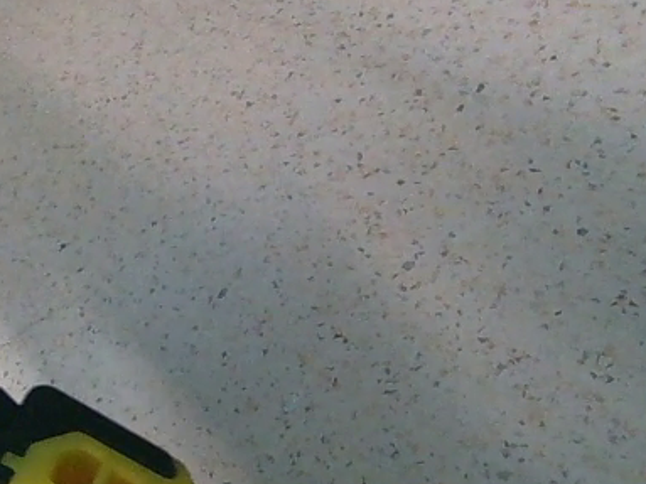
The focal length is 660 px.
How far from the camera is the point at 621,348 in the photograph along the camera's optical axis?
223 millimetres

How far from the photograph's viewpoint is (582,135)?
262 millimetres

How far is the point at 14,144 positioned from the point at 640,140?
0.360m

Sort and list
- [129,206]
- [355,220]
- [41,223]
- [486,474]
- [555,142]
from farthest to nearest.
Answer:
[41,223] > [129,206] > [355,220] > [555,142] > [486,474]

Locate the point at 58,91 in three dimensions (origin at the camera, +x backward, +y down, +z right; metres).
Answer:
(-0.424, -0.099, -0.175)

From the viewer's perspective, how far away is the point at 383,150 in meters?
0.297

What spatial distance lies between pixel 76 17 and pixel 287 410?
1.113 feet

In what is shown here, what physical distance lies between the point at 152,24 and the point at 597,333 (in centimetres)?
31.8

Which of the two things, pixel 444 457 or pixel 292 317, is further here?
pixel 292 317

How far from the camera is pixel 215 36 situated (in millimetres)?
381

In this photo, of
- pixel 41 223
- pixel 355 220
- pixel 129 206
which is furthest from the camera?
pixel 41 223

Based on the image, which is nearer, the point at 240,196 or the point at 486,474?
the point at 486,474

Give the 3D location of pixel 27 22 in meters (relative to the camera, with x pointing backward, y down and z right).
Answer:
(-0.483, -0.166, -0.222)

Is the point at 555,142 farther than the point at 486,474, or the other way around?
the point at 555,142

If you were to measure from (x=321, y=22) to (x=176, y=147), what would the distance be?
0.100 m

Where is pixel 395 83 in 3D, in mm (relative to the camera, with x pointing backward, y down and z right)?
(-310, -72, 32)

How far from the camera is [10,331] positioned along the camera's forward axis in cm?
34.3

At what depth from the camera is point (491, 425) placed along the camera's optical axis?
0.227 metres

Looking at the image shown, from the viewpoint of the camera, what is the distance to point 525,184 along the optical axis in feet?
0.862

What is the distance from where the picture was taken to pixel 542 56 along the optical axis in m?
0.285

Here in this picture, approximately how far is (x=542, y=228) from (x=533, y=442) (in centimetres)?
7.8

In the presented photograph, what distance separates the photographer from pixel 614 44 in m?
0.274

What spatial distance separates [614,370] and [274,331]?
0.418 ft
